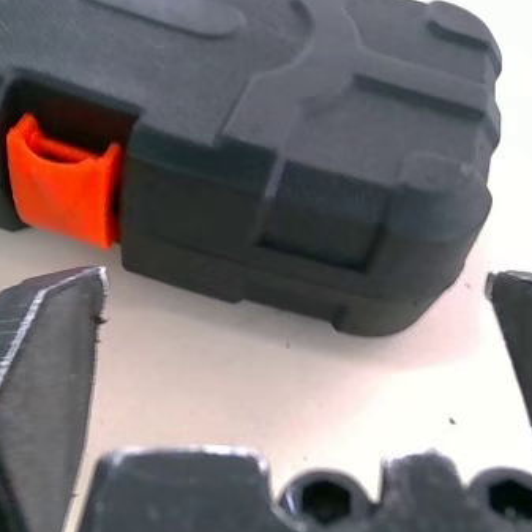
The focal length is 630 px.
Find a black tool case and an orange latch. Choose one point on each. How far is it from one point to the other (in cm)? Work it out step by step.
Black tool case: at (302, 116), depth ≈ 17.6 cm
Orange latch: at (63, 185), depth ≈ 16.8 cm
Offset in the image plane ≈ 6.8 cm
Depth offset = 17.6 - 16.8 = 0.8 cm
Straight-line distance = sqrt(offset in the image plane^2 + depth offset^2) = sqrt(6.8^2 + 0.8^2) = 6.8 cm
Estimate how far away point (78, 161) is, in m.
0.169
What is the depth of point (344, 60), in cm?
19.7
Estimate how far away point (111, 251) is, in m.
0.208
